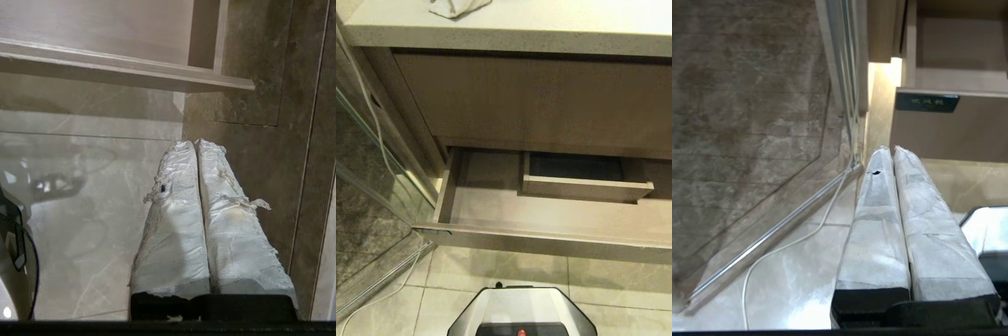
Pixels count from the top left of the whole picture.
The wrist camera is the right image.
Prompt: Let me know the depth of the spot at pixel (937,131). Answer in a sentence.
Response: The spot at pixel (937,131) sits 49.3 centimeters from the camera.

Prompt: Tell me by how much the spot at pixel (990,213) is farther from the camera than the small black label at (927,102). Answer in a sentence.
Response: The depth gap between the small black label at (927,102) and the farther spot at pixel (990,213) is 8.6 centimeters.

Prompt: Which is the more faraway one, the spot at pixel (817,317) or the spot at pixel (690,171)? Answer in a sentence.
Response: Checking the spot at pixel (817,317) against the spot at pixel (690,171), the farther from the camera turns out to be the spot at pixel (690,171).

Prompt: Quick check: how far is the spot at pixel (817,317) from the small black label at (927,102)? Reply in plain English.
Response: Straight-line distance, the spot at pixel (817,317) to the small black label at (927,102): 50.9 centimeters.

Prompt: At what distance from the camera does the spot at pixel (724,231) appear? Answer in a sentence.
Response: From the lens, the spot at pixel (724,231) is about 72.7 centimeters away.

